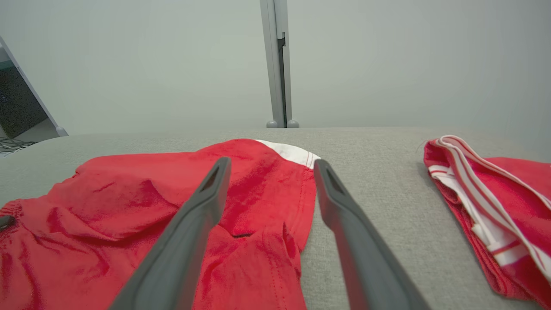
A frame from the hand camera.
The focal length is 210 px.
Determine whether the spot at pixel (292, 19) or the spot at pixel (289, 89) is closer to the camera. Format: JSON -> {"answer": "spot at pixel (292, 19)"}
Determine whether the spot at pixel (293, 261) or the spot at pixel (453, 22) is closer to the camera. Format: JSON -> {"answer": "spot at pixel (293, 261)"}
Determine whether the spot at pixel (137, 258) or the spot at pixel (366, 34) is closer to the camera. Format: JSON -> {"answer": "spot at pixel (137, 258)"}
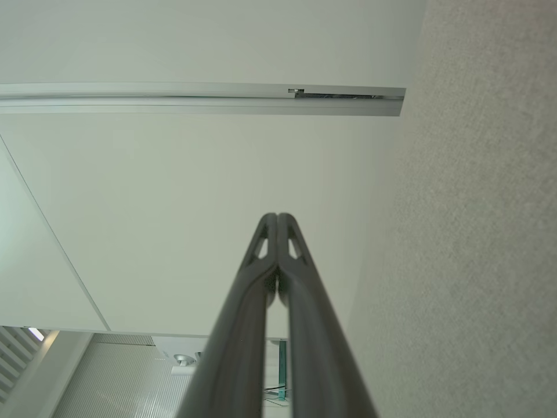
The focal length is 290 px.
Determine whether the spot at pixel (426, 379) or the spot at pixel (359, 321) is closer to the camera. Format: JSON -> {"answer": "spot at pixel (426, 379)"}
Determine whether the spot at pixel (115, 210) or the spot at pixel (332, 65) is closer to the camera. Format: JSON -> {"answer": "spot at pixel (332, 65)"}
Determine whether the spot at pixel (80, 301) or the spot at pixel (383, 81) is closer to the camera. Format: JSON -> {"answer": "spot at pixel (383, 81)"}
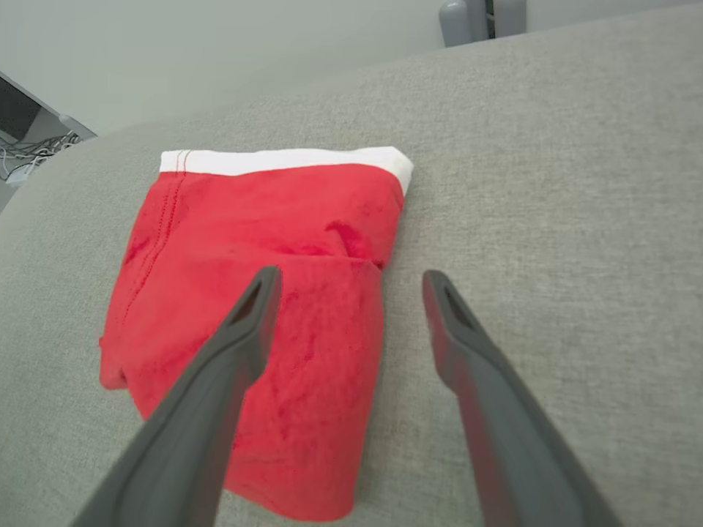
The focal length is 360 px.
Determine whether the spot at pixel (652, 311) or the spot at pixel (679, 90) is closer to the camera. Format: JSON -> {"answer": "spot at pixel (652, 311)"}
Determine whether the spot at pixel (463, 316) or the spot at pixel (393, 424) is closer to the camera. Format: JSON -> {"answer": "spot at pixel (463, 316)"}
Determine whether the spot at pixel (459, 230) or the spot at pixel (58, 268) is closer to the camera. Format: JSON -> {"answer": "spot at pixel (459, 230)"}
